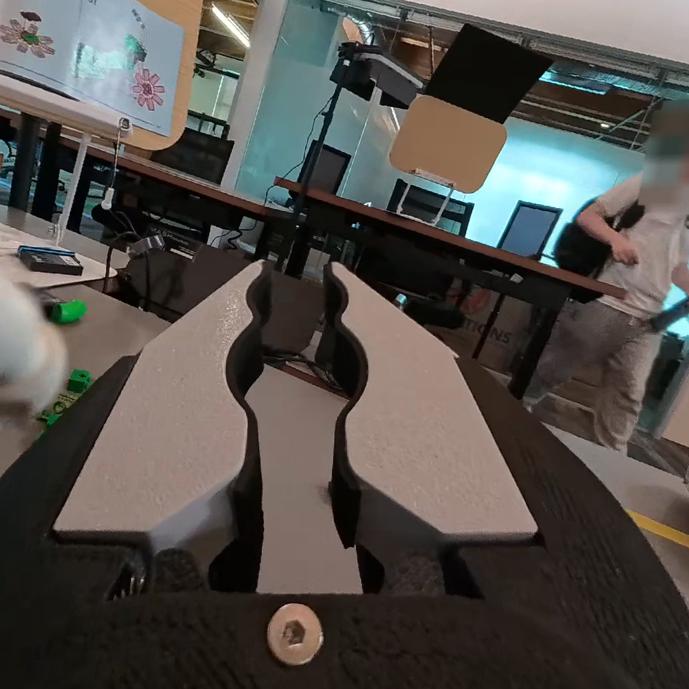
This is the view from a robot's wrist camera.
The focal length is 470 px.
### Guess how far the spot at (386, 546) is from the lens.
7.5 cm.

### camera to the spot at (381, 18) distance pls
382.3 cm.

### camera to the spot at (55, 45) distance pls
40.0 cm.

